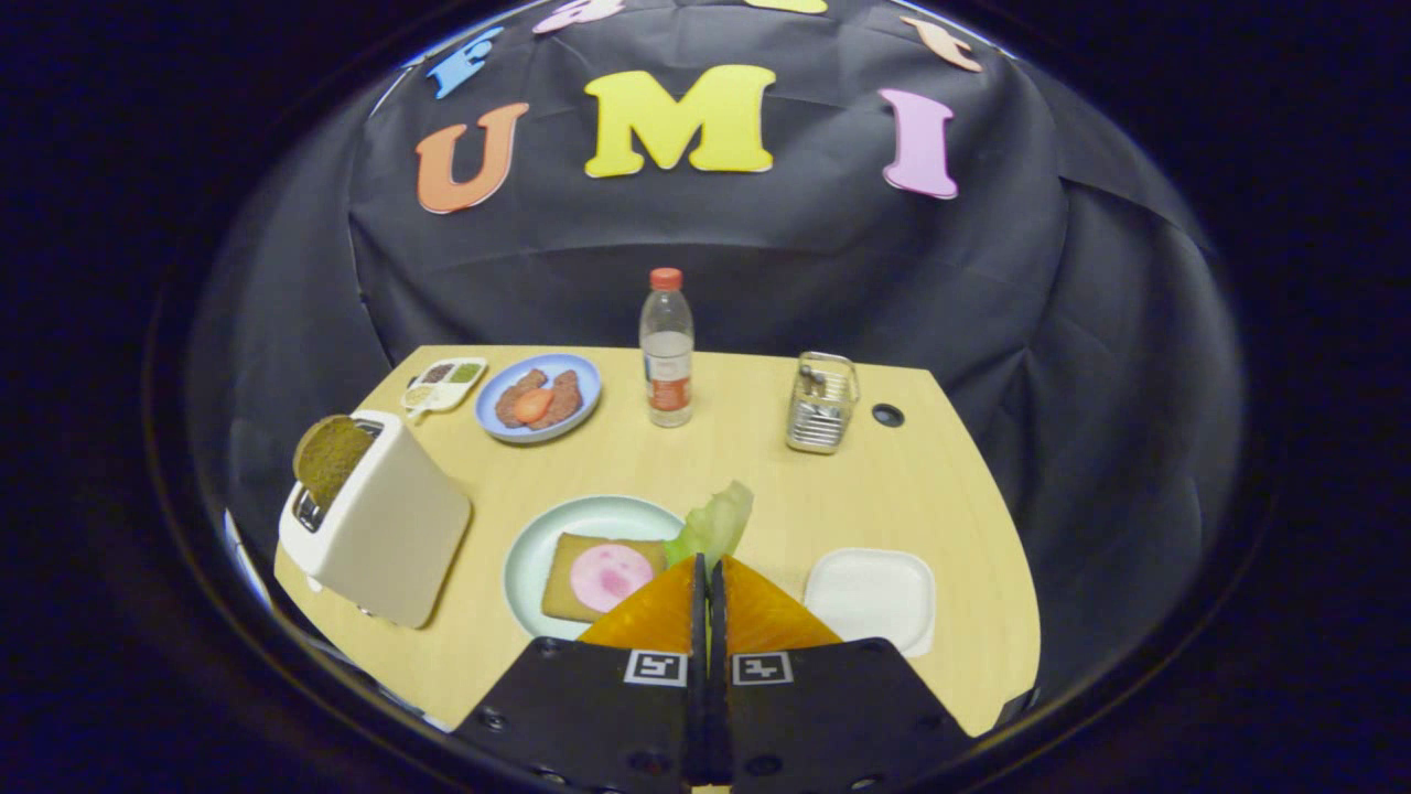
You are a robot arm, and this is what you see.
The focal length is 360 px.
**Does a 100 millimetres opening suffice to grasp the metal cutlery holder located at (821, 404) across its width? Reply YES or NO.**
YES

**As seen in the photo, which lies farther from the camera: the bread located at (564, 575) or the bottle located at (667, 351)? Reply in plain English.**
The bottle is deeper.

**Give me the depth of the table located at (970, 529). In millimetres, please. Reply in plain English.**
Around 325 millimetres.

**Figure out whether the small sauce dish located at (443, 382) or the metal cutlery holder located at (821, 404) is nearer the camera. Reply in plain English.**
the metal cutlery holder

